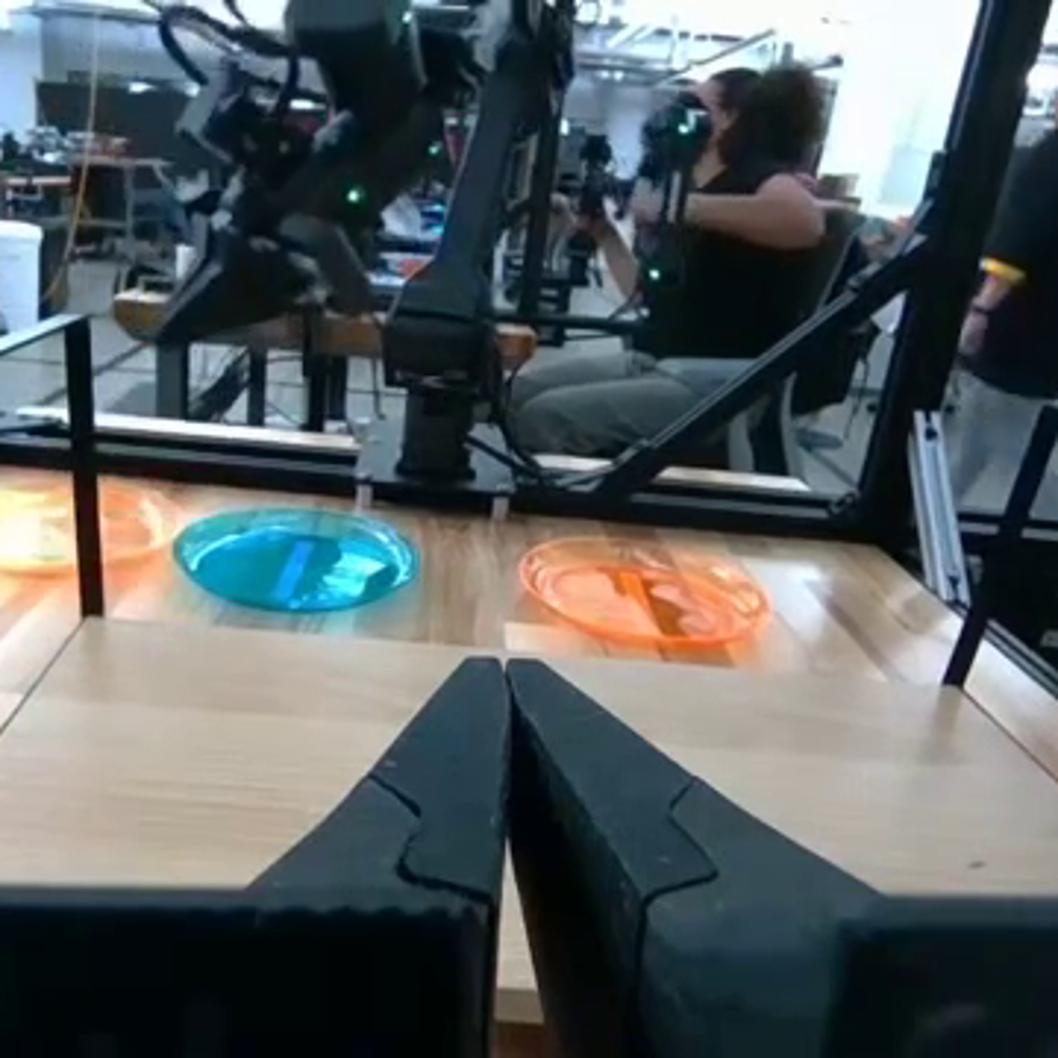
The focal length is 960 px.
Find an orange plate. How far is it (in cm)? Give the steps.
Pixel: (645, 592)
Opposite edges: (522, 577), (769, 612)
Size in pixels = sqrt((769 - 522)^2 + (612 - 577)^2) = 249 px
Physical size ≈ 16.6 cm
Distance = focal length * physical size / size in pixels = 960 * 16.6 / 249 = 64.0 cm
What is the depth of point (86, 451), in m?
0.416
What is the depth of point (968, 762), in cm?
39.1
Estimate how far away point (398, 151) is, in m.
0.546
